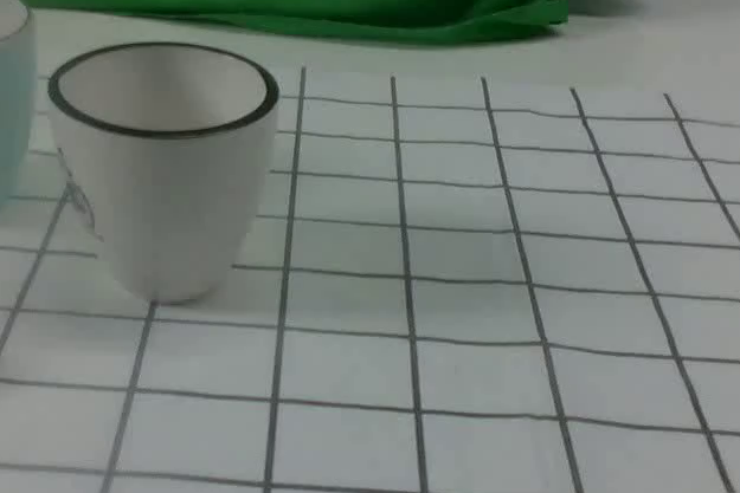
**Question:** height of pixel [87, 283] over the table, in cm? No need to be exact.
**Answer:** 0 cm

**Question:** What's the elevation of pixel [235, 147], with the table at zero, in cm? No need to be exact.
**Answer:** 7 cm

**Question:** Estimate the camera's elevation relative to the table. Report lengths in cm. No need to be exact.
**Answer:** 23 cm

